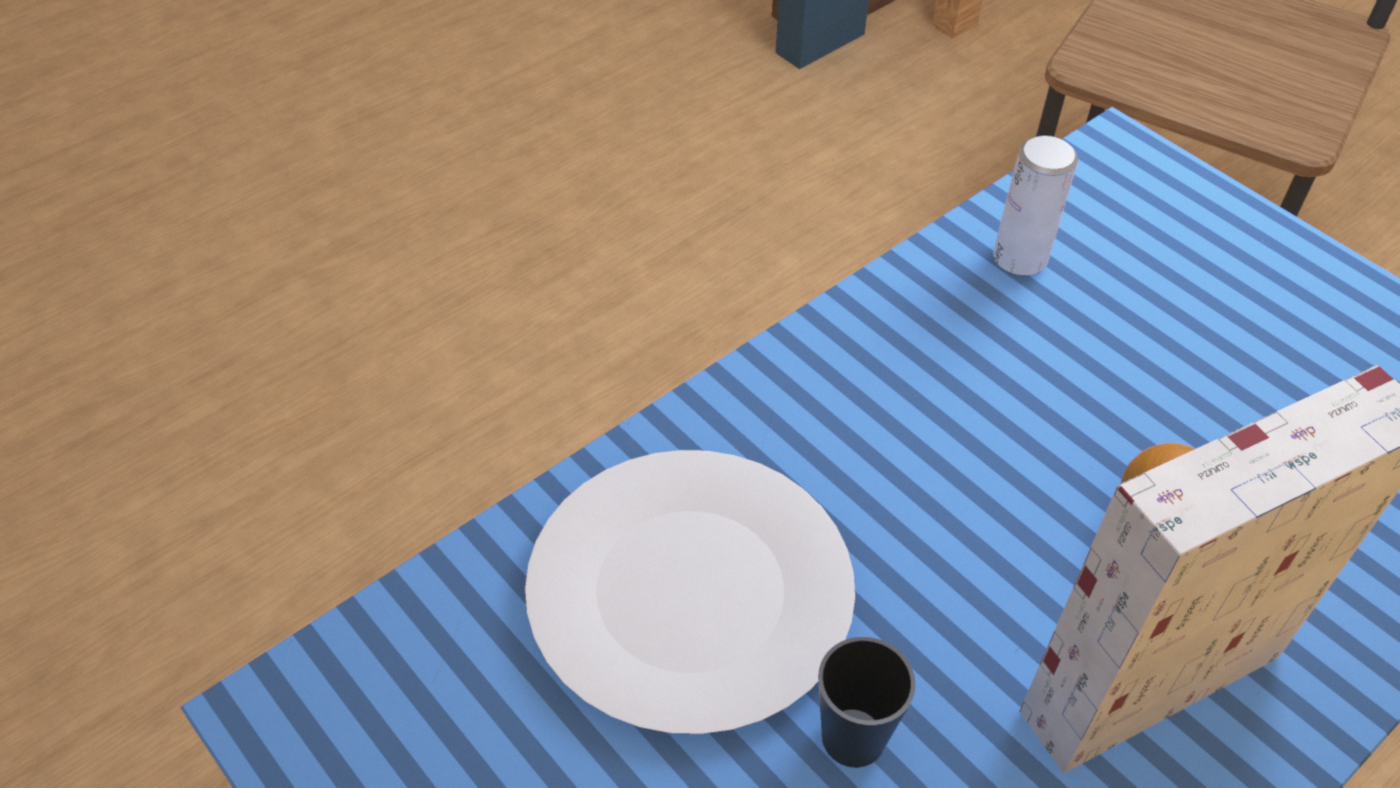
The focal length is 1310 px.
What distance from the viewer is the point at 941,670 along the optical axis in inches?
39.13

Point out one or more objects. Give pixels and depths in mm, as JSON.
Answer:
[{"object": "cup", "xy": [862, 694], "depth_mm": 953}, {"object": "can", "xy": [1034, 205], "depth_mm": 1195}]

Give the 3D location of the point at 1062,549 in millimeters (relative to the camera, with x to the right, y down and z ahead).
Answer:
(294, 126, 1066)

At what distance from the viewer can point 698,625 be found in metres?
1.012

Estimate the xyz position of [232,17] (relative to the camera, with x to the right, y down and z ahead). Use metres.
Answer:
(-1.013, -0.816, 2.842)

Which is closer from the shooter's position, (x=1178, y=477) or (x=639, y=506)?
(x=1178, y=477)

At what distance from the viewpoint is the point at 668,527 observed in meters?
1.070

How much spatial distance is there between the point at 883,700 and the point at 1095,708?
0.150 m

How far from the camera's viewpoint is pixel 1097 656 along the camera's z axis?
842mm

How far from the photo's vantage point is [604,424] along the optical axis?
2130mm

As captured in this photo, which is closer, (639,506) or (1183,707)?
(1183,707)

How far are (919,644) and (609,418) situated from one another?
3.884ft

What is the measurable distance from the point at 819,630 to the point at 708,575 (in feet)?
0.329

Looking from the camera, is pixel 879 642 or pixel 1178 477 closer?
pixel 1178 477

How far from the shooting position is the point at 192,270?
234.5cm

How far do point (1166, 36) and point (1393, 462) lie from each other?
4.715ft

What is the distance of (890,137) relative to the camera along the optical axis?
2608 millimetres

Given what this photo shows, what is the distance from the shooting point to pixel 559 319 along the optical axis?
227.9cm
